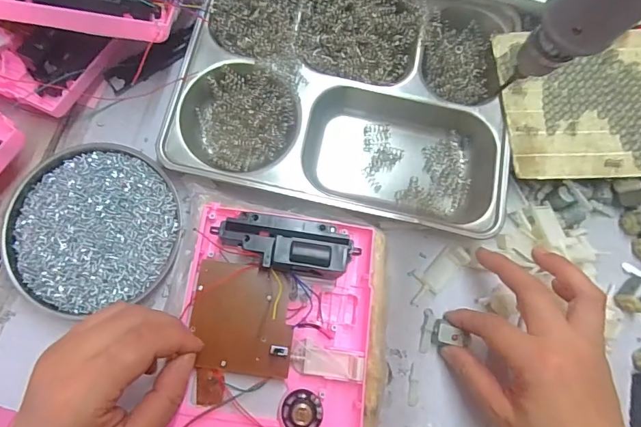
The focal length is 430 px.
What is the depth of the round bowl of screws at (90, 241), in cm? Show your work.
Edge pixels: (1, 230), (181, 230)
True size ~ 14.5 cm
Apparent size = 181 - 1 = 180 px
Depth = focal length * true size / apparent size = 430 * 14.5 / 180 = 34.6 cm
